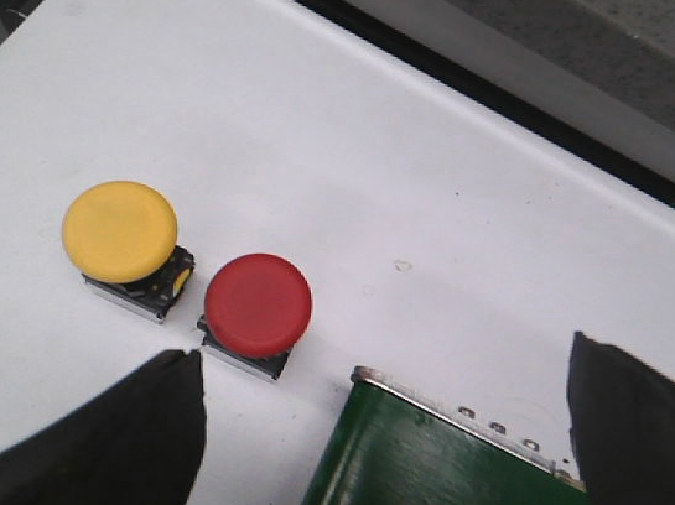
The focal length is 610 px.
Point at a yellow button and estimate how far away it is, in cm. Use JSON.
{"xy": [119, 224], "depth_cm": 22.1}
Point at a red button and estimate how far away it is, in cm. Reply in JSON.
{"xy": [256, 305], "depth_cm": 22.2}
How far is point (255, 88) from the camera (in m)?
0.332
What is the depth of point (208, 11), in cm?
34.2
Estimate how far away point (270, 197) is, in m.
0.313
